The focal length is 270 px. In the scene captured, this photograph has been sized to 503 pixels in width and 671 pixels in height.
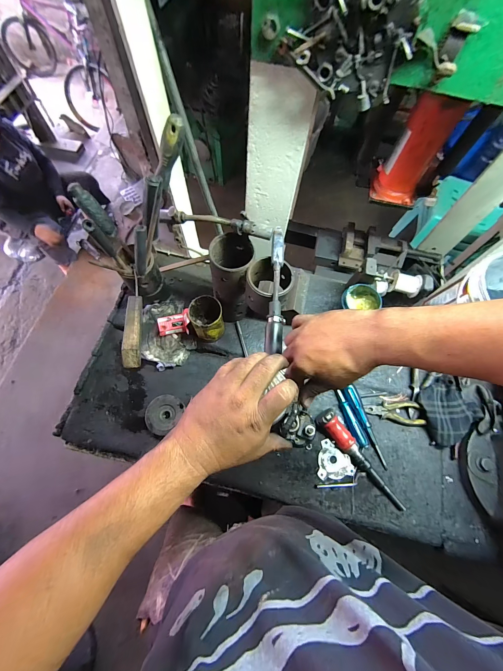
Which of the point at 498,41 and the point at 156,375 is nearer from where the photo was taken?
the point at 498,41

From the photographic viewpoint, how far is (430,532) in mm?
567

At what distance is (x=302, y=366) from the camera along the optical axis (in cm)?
33.3

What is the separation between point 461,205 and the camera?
907 mm

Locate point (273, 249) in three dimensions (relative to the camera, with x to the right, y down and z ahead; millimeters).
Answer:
(41, -161, 506)

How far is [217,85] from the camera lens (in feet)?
5.019

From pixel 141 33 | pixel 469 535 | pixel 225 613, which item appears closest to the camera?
pixel 225 613

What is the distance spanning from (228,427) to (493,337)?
0.255 metres

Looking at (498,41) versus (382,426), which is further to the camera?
(382,426)

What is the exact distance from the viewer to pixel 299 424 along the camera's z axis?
0.367m

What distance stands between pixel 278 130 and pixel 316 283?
0.365 metres

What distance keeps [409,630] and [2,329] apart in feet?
8.092

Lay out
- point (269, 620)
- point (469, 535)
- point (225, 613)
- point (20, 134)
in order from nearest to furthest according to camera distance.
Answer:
point (269, 620) → point (225, 613) → point (469, 535) → point (20, 134)

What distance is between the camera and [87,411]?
62.6 centimetres

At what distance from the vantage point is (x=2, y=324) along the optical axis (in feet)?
6.099

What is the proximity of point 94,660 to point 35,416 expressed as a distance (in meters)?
1.056

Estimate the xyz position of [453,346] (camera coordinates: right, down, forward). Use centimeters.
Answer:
(18.5, 1.0, 24.9)

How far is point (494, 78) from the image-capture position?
15.97 inches

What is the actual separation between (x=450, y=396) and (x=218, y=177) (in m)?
1.935

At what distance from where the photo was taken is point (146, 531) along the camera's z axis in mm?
266

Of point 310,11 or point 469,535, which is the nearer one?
point 310,11

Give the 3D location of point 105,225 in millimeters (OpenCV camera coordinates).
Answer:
(-278, -210, 517)

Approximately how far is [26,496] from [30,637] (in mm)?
1488
